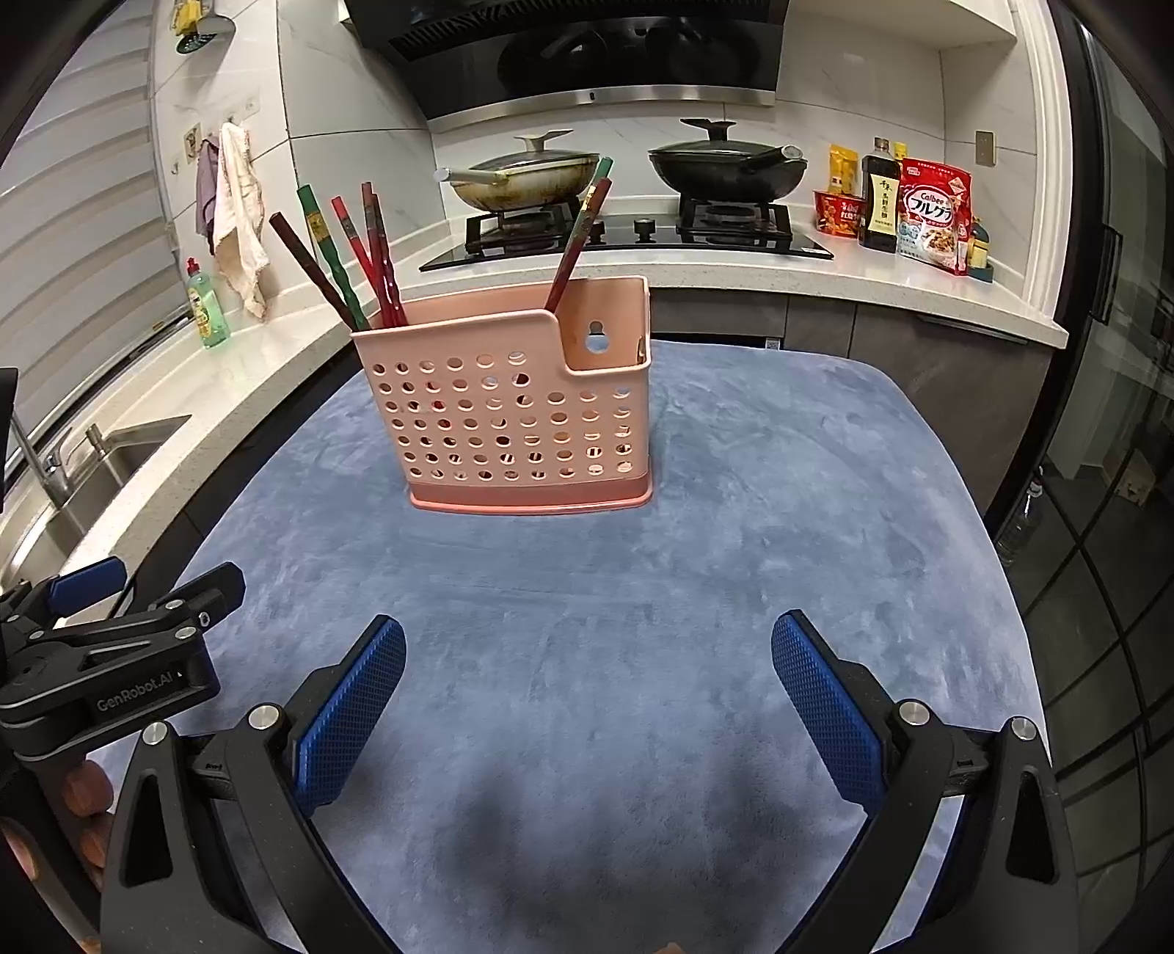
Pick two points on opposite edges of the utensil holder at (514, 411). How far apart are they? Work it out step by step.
Real span ≈ 16.0 cm
Edge pixels: (497, 287), (519, 514)
Span in pixels = √((519 − 497)² + (514 − 287)²) = 228 px
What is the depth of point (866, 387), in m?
0.424
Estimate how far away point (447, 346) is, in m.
0.242
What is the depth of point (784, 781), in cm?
17.1
